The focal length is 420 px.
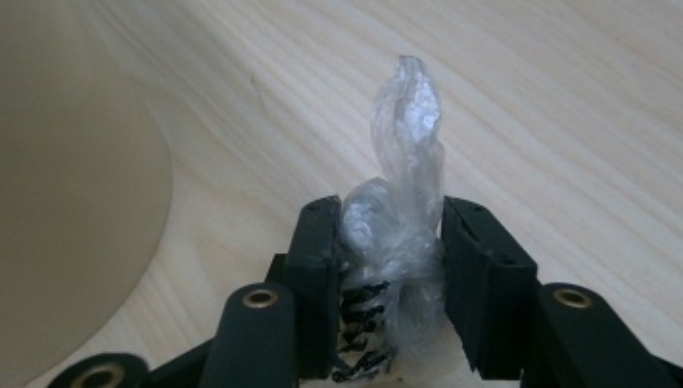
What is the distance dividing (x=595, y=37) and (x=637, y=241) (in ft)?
0.33

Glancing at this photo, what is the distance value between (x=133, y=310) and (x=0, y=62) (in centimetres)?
8.2

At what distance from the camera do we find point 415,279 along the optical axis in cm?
9.5

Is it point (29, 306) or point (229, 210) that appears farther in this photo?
point (229, 210)

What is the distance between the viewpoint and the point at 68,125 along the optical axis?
106mm

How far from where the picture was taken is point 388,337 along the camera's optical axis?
96 mm

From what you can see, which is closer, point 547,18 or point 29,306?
point 29,306

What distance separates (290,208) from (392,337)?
7.0 cm

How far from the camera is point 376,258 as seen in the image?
95 millimetres

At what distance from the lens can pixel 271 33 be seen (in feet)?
0.64

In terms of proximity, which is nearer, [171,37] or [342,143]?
[342,143]

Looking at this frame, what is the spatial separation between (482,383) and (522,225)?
5.8 centimetres

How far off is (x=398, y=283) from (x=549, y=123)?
4.51 inches

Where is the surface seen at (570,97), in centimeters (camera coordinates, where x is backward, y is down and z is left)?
(-17.4, -4.1, -9.8)

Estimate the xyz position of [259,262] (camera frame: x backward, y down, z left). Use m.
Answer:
(-0.144, 0.023, 0.028)

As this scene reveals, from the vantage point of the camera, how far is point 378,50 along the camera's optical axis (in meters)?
0.19

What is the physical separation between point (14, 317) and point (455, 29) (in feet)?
0.64

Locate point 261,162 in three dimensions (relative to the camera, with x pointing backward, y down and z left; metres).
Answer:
(-0.163, -0.012, 0.031)

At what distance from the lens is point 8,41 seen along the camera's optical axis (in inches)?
3.47

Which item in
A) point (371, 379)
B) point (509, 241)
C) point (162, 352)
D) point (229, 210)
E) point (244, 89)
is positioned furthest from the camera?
point (244, 89)

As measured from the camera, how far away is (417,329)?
0.319 feet

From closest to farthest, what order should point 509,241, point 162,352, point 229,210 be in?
point 509,241 < point 162,352 < point 229,210

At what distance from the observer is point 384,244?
0.10 metres
